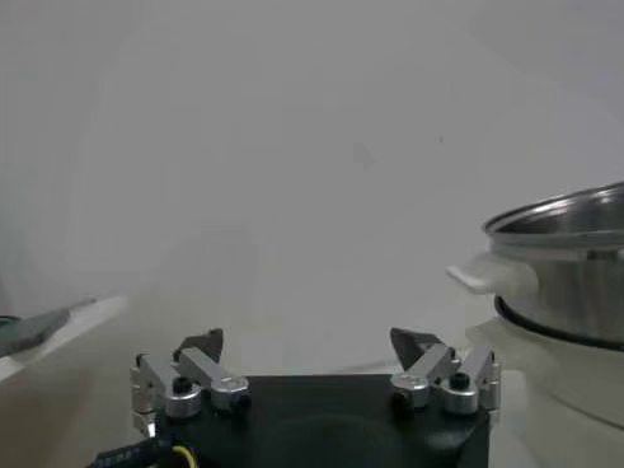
The camera is separated from the surface at [113, 219] by 27 inches.
The surface at [305, 326] appears at a camera distance of 27 inches.
From the lens, the surface at [239, 224] is about 27 inches away.
The depth of the surface at [67, 59] is 26 inches.
When the surface at [609, 219] and the surface at [450, 272] are compared by camera distance, the farther is the surface at [609, 219].
The camera's distance to the surface at [191, 328] comes out to 27 inches.
